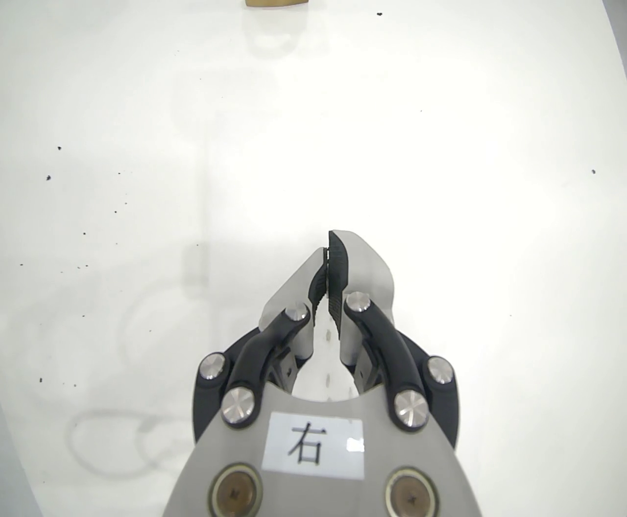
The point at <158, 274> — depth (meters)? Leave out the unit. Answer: 0.167
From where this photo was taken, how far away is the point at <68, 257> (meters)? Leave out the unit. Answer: 0.163
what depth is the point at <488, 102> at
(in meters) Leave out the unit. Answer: 0.191
